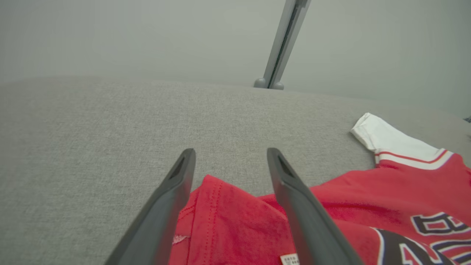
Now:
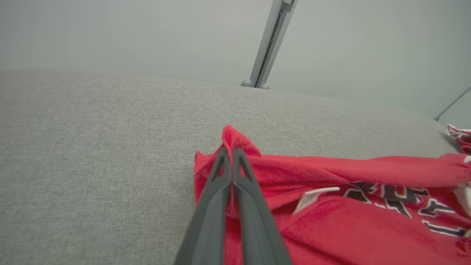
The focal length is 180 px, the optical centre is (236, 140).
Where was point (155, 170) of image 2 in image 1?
[156, 176]
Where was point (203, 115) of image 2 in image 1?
[207, 120]
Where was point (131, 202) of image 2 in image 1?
[132, 206]
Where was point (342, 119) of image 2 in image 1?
[353, 122]
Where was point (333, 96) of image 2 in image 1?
[352, 94]
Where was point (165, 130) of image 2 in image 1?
[169, 136]
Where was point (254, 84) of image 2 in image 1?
[268, 83]
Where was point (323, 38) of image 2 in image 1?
[341, 33]
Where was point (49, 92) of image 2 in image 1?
[68, 99]
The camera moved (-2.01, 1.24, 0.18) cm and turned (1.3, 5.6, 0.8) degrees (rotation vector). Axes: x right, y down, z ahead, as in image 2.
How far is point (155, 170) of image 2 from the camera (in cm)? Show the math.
In image 1: (156, 176)
Lens distortion: small
With the camera's turn undone = (156, 176) rotated by (-1.3, -5.6, -0.8) degrees = (134, 184)
Disparity in x = 134 - 155 = -21 px
Pixels from centre = 134 - 236 = -102 px
Depth = (focal length * move right - pixels from centre * move ahead) / disparity = (180 * (-2.01) - (-102) * 0.18) / (-21) = (-361.8 - (-18.36)) / (-21) = -343.44 / (-21) = 16.4 cm
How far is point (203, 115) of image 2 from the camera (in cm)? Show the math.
In image 1: (207, 120)
Lens distortion: small
With the camera's turn undone = (207, 120) rotated by (-1.3, -5.6, -0.8) degrees = (188, 124)
Disparity in x = 188 - 203 = -15 px
Pixels from centre = 188 - 236 = -48 px
Depth = (focal length * move right - pixels from centre * move ahead) / disparity = (180 * (-2.01) - (-48) * 0.18) / (-15) = (-361.8 - (-8.64)) / (-15) = -353.16 / (-15) = 23.5 cm
